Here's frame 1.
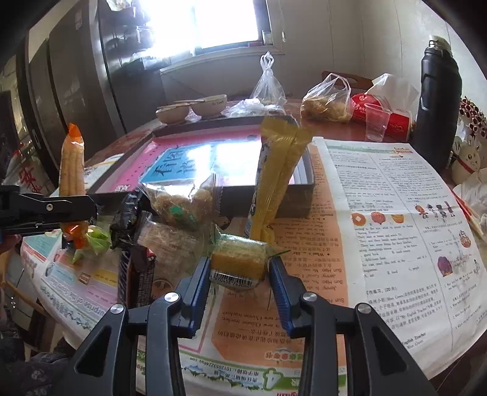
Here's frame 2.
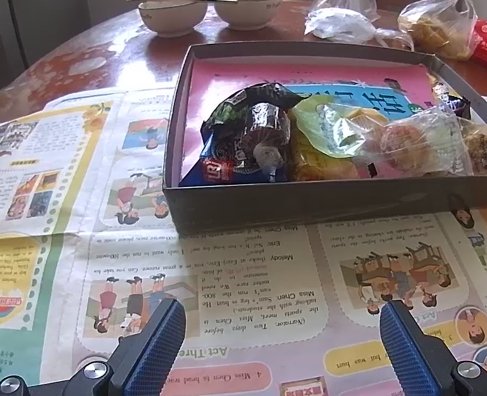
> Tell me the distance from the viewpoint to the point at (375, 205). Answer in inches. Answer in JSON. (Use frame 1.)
{"value_in": 7.0}
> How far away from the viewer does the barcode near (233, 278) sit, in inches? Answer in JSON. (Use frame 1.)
{"value_in": 4.4}
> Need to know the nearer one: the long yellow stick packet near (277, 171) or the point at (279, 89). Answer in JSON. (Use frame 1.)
{"value": "long yellow stick packet near (277, 171)"}
